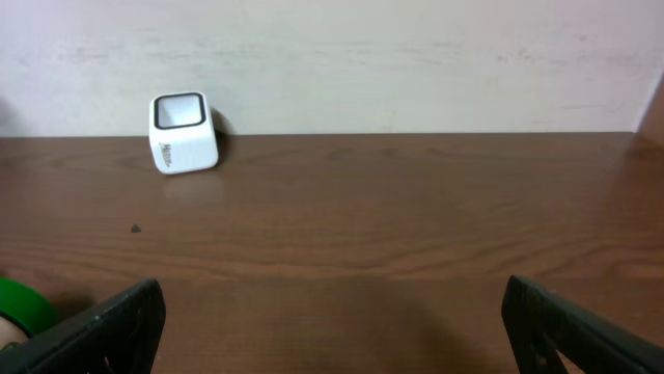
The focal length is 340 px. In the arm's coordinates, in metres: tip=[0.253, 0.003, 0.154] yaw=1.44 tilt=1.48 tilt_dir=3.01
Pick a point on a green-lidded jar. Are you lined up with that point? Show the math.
Green-lidded jar: at (28, 316)
Spot straight below the gripper: below the picture
Error right in the picture ~ -0.215 m
Error up in the picture ~ 0.092 m
Picture right, in the arm's axes = (cos(yaw), sin(yaw)) = (cos(1.44), sin(1.44)) = (0.130, 0.991)
Picture up, in the arm's axes = (-sin(yaw), cos(yaw)) = (-0.991, 0.130)
Move = error right * picture right + error up * picture up = -0.215 * (0.130, 0.991) + 0.092 * (-0.991, 0.130) = (-0.119, -0.201) m
Target = tip + move = (0.253, 0.003) + (-0.119, -0.201) = (0.134, -0.198) m
Distance to move = sqrt((-0.119)**2 + (-0.201)**2) = 0.234 m
Lined up (within 0.02 m)? 0.234 >= 0.02, so no
